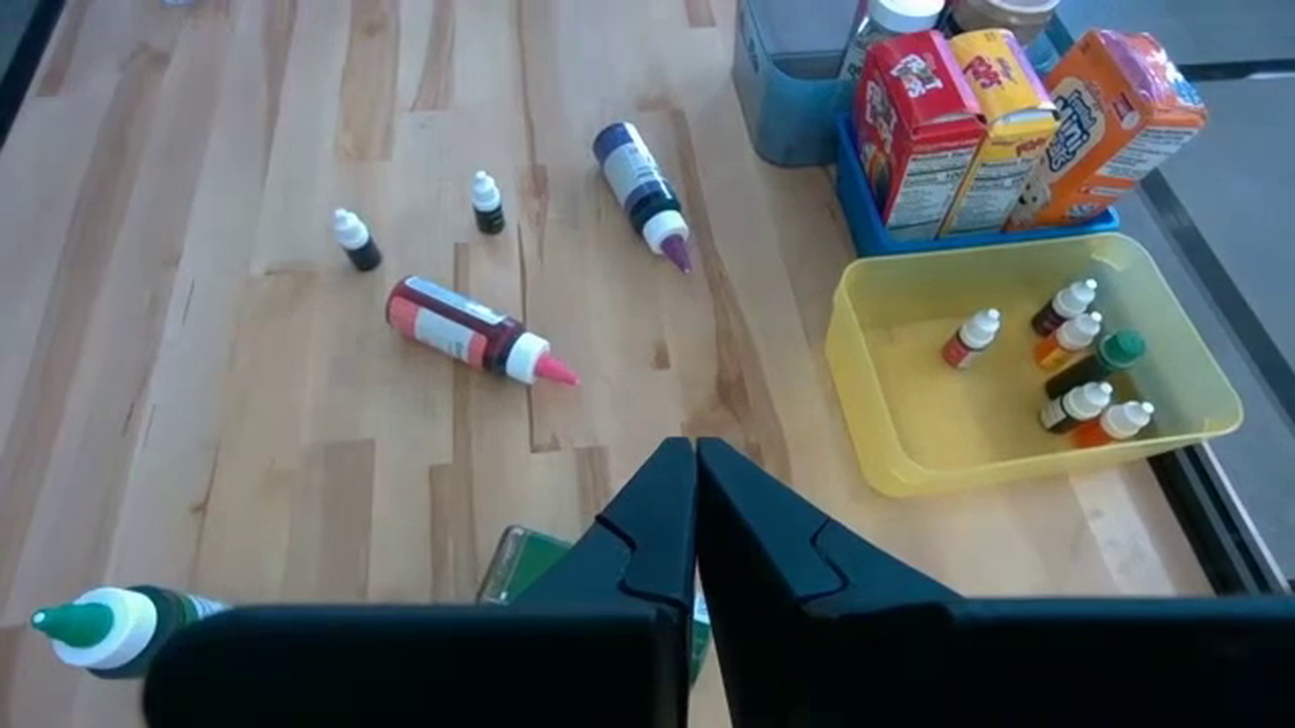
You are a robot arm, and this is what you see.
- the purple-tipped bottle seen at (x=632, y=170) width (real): 0.034 m
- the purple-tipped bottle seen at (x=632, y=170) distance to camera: 0.431 m
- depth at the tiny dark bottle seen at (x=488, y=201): 0.419 m
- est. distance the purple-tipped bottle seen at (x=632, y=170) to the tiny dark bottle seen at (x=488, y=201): 0.095 m
